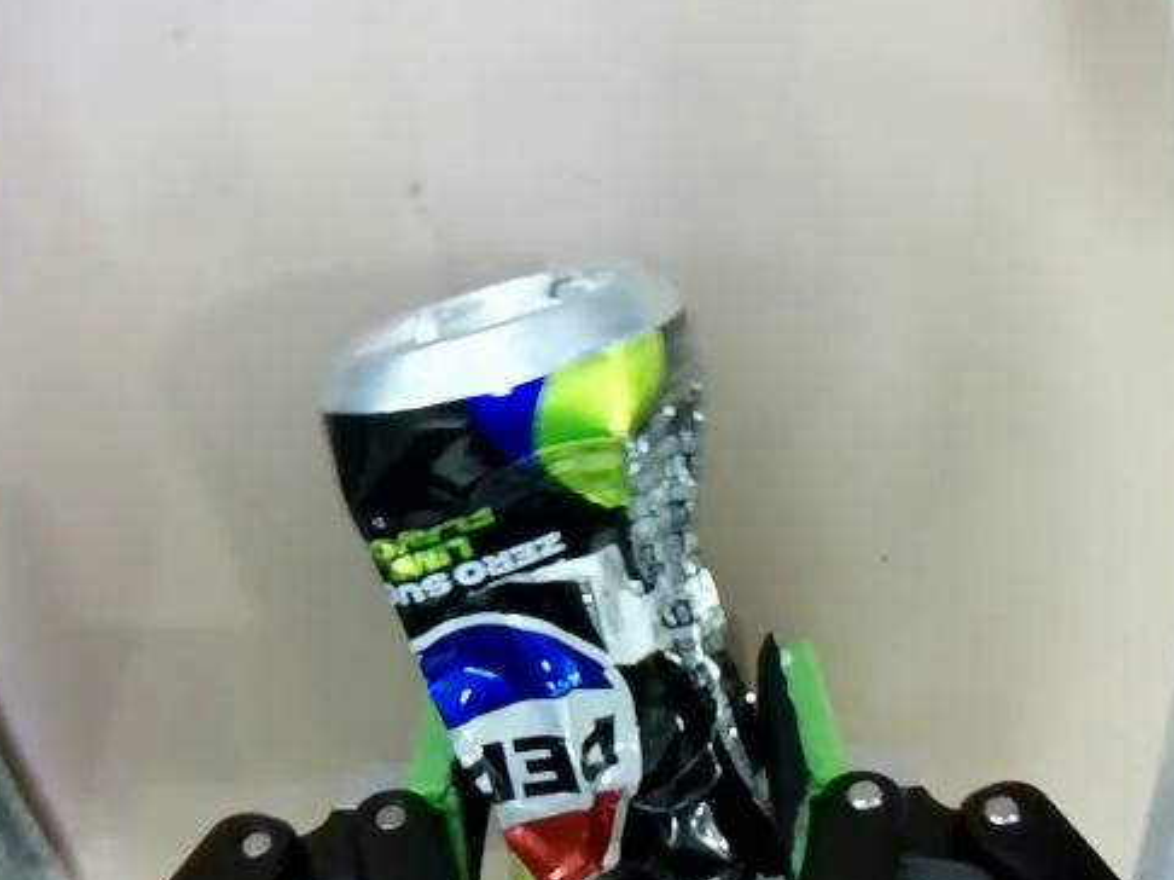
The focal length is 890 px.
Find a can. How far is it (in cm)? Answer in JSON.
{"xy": [515, 424], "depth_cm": 9.8}
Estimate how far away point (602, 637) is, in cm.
10.6
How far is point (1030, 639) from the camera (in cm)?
15.9
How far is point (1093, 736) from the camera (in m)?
0.166
